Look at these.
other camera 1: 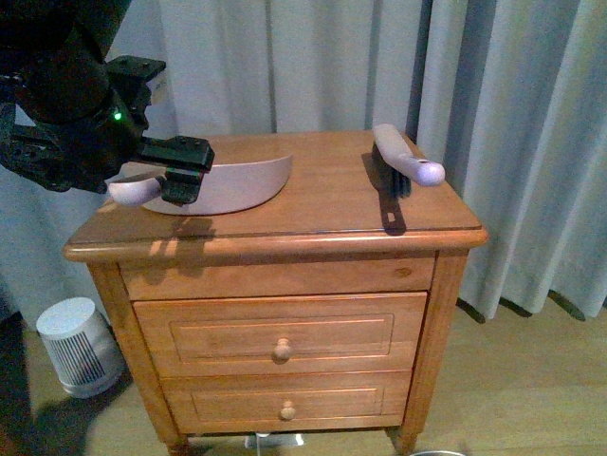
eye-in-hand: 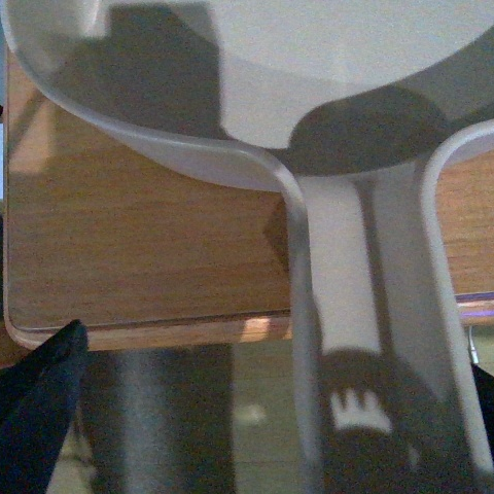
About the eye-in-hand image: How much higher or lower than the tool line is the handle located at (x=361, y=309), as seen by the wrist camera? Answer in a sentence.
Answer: Jog 12 mm up.
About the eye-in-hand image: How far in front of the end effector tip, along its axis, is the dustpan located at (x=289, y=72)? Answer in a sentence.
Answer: I'd say 104 mm.
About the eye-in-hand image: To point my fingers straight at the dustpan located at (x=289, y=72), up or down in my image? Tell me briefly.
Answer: Up in the wrist-cam view.
